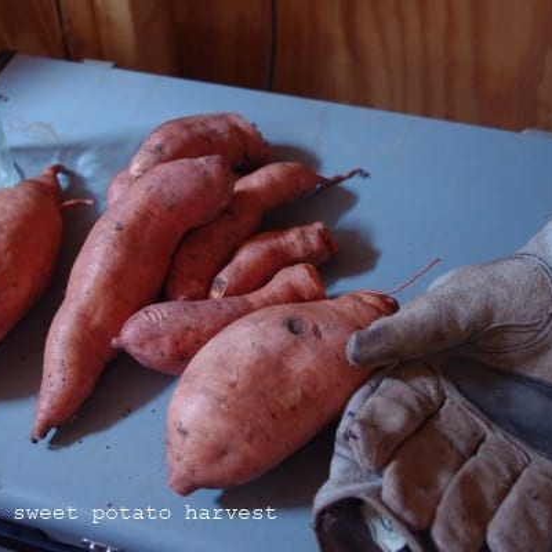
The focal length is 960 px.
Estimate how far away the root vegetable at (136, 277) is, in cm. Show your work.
Edges: (230, 165), (31, 441)
Real size ~ 22.9 cm
Size in pixels = sqrt((230 - 31)**2 + (441 - 165)**2) = 340 px
Depth = focal length * real size / size in pixels = 960 * 22.9 / 340 = 64.7 cm
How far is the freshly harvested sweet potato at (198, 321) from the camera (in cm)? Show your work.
Edges: (131, 357), (308, 263)
Real size ~ 13.1 cm
Size in pixels = sqrt((308 - 131)**2 + (357 - 263)**2) = 200 px
Depth = focal length * real size / size in pixels = 960 * 13.1 / 200 = 62.9 cm
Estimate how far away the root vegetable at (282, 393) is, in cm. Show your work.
Edges: (168, 483), (395, 300)
Real size ~ 17.4 cm
Size in pixels = sqrt((395 - 168)**2 + (483 - 300)**2) = 292 px
Depth = focal length * real size / size in pixels = 960 * 17.4 / 292 = 57.2 cm
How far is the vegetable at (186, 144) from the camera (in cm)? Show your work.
Edges: (108, 187), (270, 145)
Real size ~ 12.9 cm
Size in pixels = sqrt((270 - 108)**2 + (187 - 145)**2) = 167 px
Depth = focal length * real size / size in pixels = 960 * 12.9 / 167 = 74.2 cm
